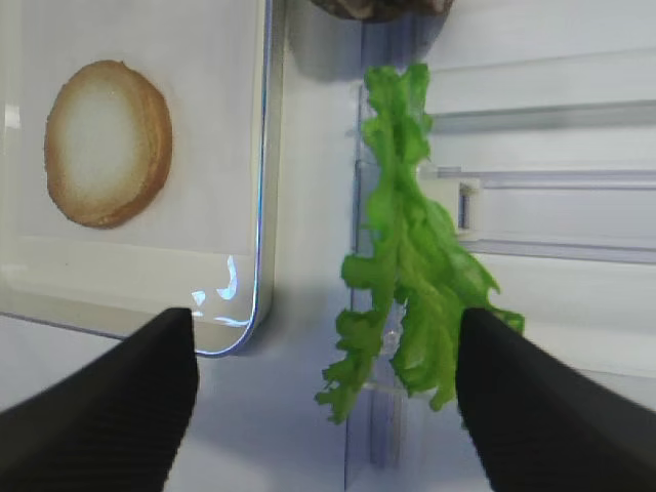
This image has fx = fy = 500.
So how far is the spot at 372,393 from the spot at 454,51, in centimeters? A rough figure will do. 16 cm
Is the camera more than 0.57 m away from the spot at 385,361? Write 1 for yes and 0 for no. 0
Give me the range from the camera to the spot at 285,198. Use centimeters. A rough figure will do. 26 cm
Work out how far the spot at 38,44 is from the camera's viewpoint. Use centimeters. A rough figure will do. 34 cm
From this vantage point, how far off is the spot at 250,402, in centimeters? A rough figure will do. 27 cm
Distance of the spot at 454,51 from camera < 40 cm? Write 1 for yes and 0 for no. 1
